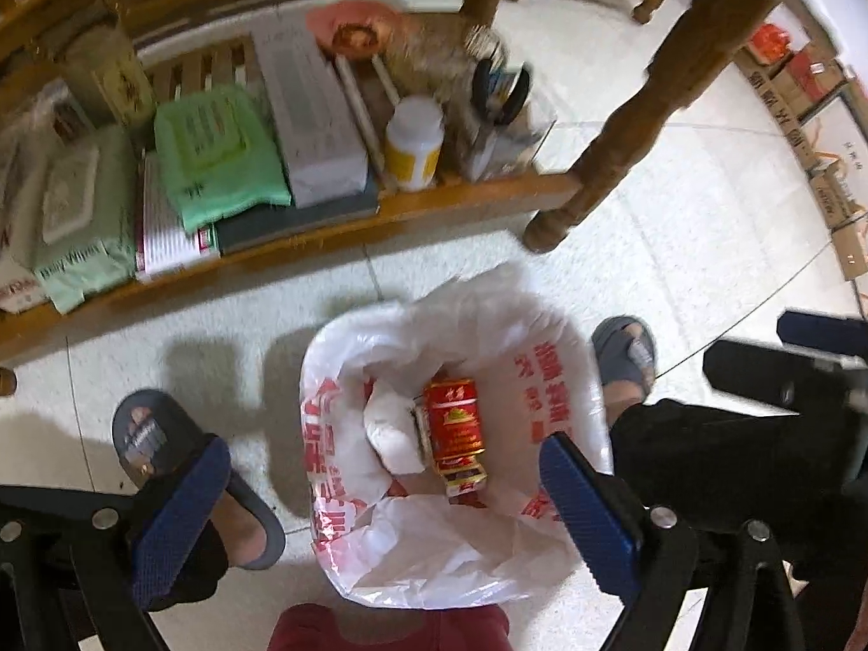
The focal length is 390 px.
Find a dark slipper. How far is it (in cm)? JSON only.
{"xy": [158, 445], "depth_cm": 38.4}
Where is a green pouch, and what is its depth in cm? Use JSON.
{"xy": [215, 159], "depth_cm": 28.8}
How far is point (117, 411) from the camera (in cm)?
42.2
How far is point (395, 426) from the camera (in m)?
0.412
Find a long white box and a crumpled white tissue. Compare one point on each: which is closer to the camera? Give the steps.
Long white box: pixel (309, 114), depth ≈ 29.9 cm
Crumpled white tissue: pixel (389, 433), depth ≈ 40.6 cm
Comparison: 29.9 < 40.6
Closer: long white box
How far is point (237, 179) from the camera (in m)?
0.294
